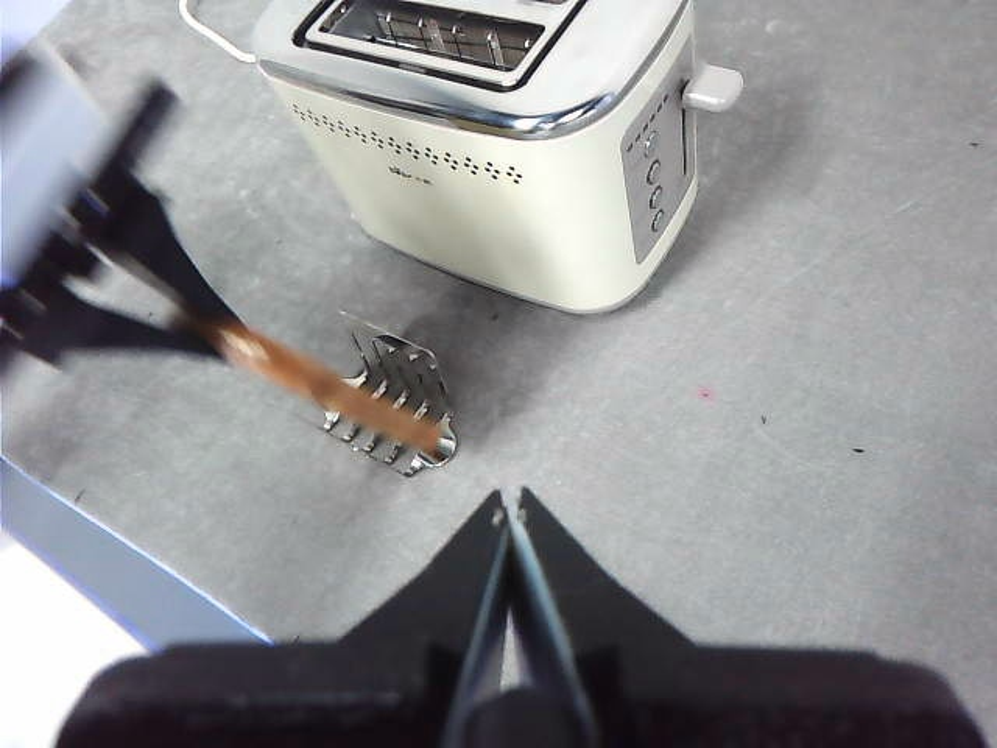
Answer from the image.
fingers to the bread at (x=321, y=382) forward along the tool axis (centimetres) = 22.1
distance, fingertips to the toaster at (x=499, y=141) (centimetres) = 26.5
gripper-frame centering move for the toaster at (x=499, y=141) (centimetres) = 0.6 left; 5.3 up
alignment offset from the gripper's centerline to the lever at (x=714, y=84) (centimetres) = 10.7 right; 7.9 up
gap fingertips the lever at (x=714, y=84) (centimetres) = 32.7
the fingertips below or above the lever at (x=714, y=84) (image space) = below
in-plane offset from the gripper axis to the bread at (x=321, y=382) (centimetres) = 9.5 left; 6.0 down
